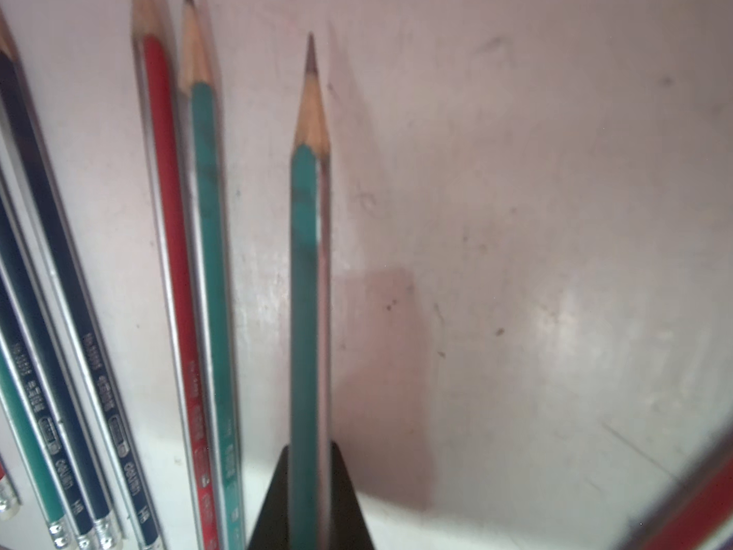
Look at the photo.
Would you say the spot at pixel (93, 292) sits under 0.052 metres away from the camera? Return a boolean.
false
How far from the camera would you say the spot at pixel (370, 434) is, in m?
around 0.094 metres
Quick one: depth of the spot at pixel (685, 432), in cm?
around 8.0 centimetres
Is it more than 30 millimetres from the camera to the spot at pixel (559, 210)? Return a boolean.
true
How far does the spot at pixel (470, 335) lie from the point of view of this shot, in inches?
around 3.2 inches
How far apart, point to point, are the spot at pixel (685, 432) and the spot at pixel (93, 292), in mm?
around 146 millimetres
